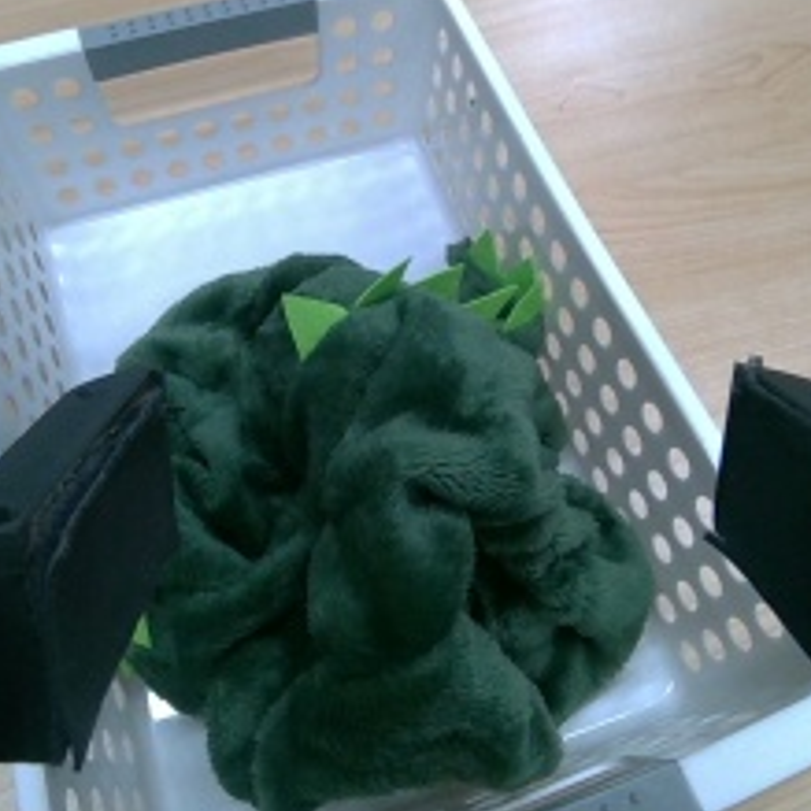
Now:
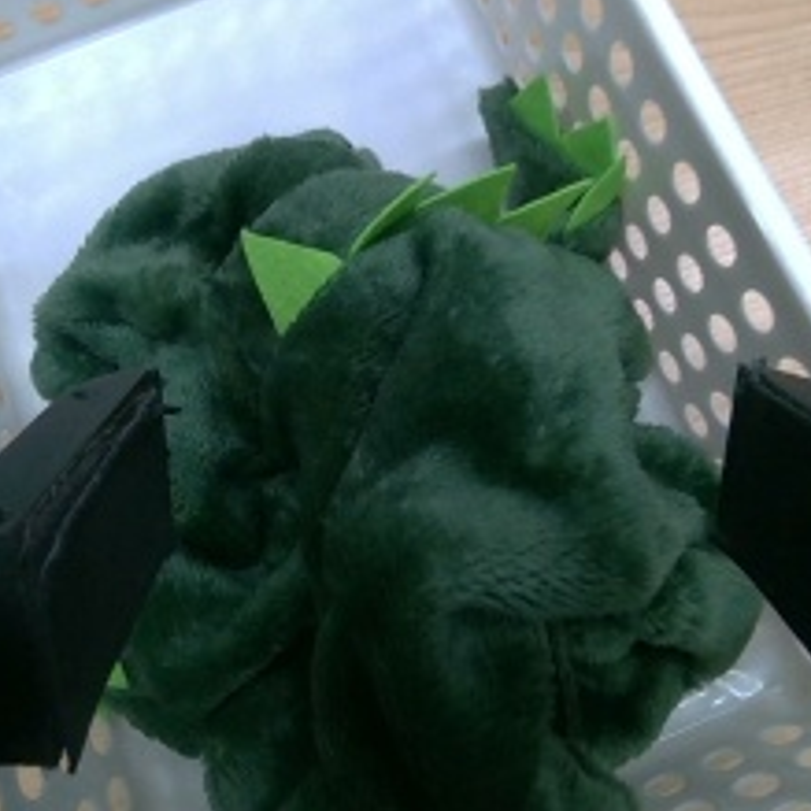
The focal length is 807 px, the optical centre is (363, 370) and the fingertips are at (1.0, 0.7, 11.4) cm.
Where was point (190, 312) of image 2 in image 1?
[232, 367]
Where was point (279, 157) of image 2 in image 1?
[307, 263]
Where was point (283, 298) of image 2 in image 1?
[307, 334]
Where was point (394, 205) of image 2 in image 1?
[384, 279]
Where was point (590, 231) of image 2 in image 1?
[520, 333]
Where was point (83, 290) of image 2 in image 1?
[155, 347]
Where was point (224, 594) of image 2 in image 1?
[237, 563]
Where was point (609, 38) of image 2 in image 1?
[530, 205]
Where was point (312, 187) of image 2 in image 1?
[332, 272]
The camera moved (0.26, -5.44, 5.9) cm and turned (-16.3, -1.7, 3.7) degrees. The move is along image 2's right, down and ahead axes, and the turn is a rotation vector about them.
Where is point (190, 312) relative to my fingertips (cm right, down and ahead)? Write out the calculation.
Match in image 1: (232, 367)
Lens distortion: small
Corrected for the turn = (232, 367) rotated by (16.3, 1.7, -3.7) degrees = (244, 140)
Disparity in y = 140 - 312 = -172 px
Pixels from centre = 140 - 370 = -230 px
Depth = (focal length * move down - pixels from centre * move ahead) / disparity = (807 * (-5.44) - (-230) * 5.9) / (-172) = (-4390.08 - (-1357)) / (-172) = -3033.08 / (-172) = 17.6 cm
Right of the camera = (x - centre x) * depth / focal length = (190 - 363) * 17.6 / 807 = -3.8 cm
Down from the camera = (y - centre y) * depth / focal length = (312 - 370) * 17.6 / 807 = -1.3 cm
Offset = (right, down, depth) - fingertips = (-3.8, -1.3, 17.6) - (1.0, 0.7, 11.4) = (-4.8, -2.0, 6.2) cm
Is that point where the fingertips would close? no
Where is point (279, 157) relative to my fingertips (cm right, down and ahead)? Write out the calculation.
Match in image 1: (307, 263)
Lens distortion: small
Corrected for the turn = (307, 263) rotated by (16.3, 1.7, -3.7) degrees = (312, 17)
Disparity in y = 17 - 157 = -140 px
Pixels from centre = 17 - 370 = -353 px
Depth = (focal length * move down - pixels from centre * move ahead) / disparity = (807 * (-5.44) - (-353) * 5.9) / (-140) = (-4390.08 - (-2082.7)) / (-140) = -2307.38 / (-140) = 16.5 cm
Right of the camera = (x - centre x) * depth / focal length = (279 - 363) * 16.5 / 807 = -1.7 cm
Down from the camera = (y - centre y) * depth / focal length = (157 - 370) * 16.5 / 807 = -4.4 cm
Offset = (right, down, depth) - fingertips = (-1.7, -4.4, 16.5) - (1.0, 0.7, 11.4) = (-2.7, -5.1, 5.1) cm
Is that point where the fingertips would close? no
